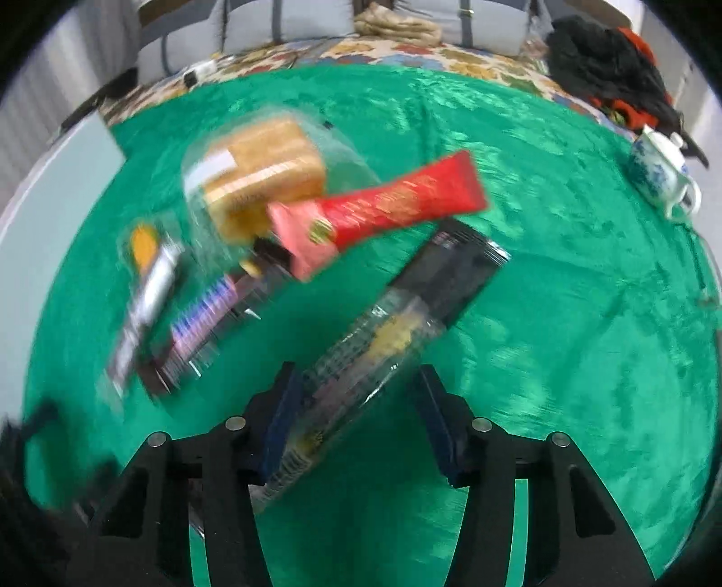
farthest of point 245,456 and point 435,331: Point 435,331
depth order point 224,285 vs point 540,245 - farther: Point 540,245
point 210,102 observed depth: 11.6 inches
